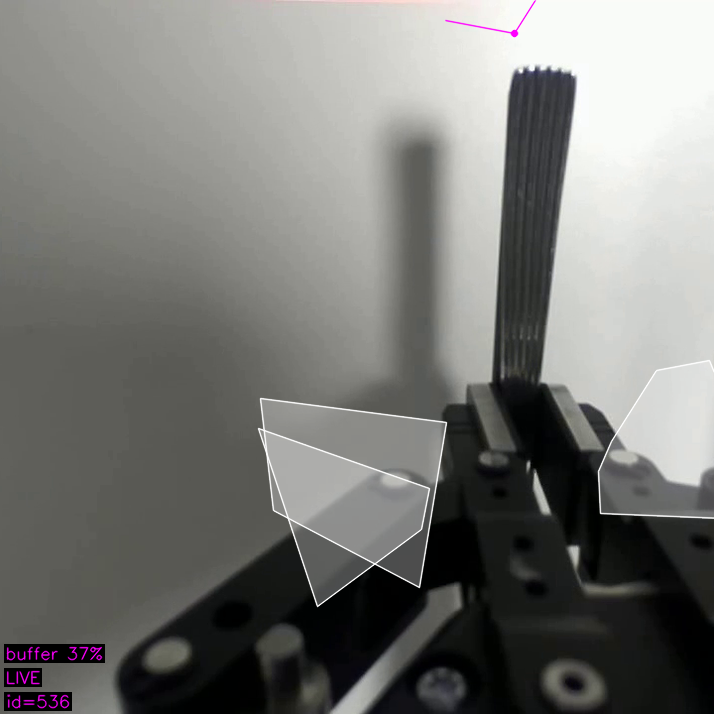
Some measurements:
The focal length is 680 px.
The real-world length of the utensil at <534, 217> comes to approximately seven centimetres.
